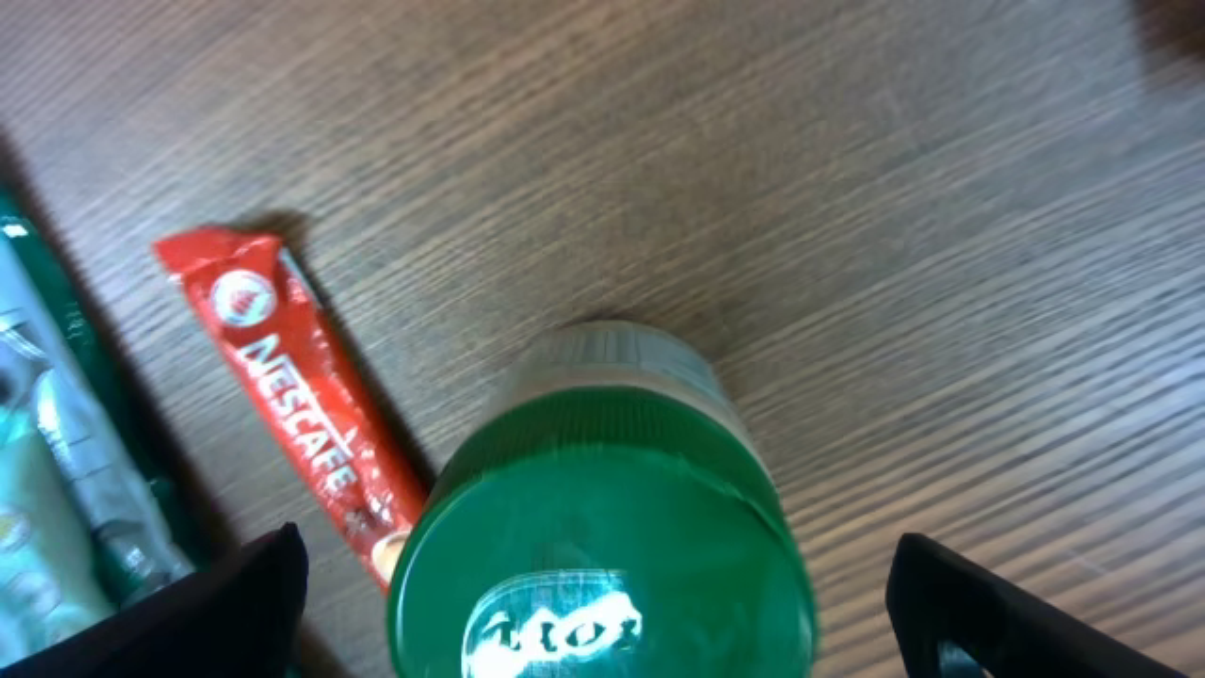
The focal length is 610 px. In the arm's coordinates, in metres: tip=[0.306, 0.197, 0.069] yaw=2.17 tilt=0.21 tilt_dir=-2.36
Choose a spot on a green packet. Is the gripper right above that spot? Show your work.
Green packet: at (147, 539)
Going straight down, the gripper lands at: (594, 562)
Gap right in the image ~ -0.129 m
Gap up in the image ~ -0.039 m, ignoring height (the point only appears above the landing spot because of the viewpoint)
Image right, in the arm's axes = (cos(yaw), sin(yaw)) = (cos(2.17), sin(2.17)) = (-0.564, 0.826)
Image up, in the arm's axes = (-sin(yaw), cos(yaw)) = (-0.826, -0.564)
Move = gap right * image right + gap up * image up = -0.129 * (-0.564, 0.826) + (-0.039) * (-0.826, -0.564) = (0.105, -0.085) m
Goal = tip + move = (0.306, 0.197) + (0.105, -0.085) = (0.411, 0.112) m
Length of the move = sqrt(0.105**2 + (-0.085)**2) = 0.135 m
Lined up (within 0.02 m)? 0.135 >= 0.02, so no
